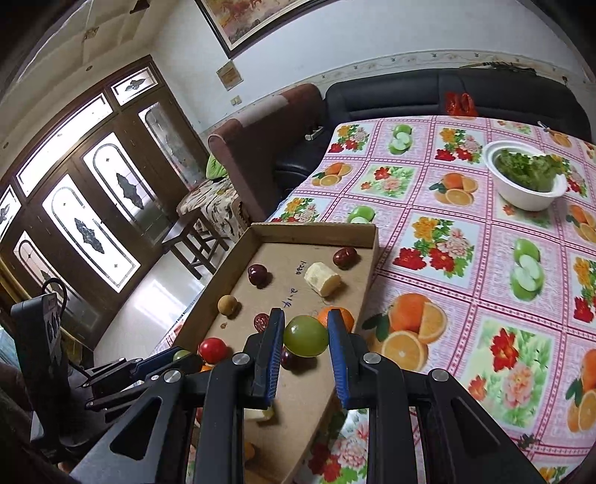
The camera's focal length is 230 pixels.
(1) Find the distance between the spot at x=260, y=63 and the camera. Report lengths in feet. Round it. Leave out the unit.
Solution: 5
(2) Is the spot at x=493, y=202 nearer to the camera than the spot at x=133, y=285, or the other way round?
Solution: spot at x=493, y=202
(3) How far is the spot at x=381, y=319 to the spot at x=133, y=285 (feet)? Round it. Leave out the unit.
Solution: 11
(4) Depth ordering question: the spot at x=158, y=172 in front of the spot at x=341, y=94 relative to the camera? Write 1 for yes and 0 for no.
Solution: 0
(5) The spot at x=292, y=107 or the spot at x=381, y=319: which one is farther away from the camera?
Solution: spot at x=292, y=107
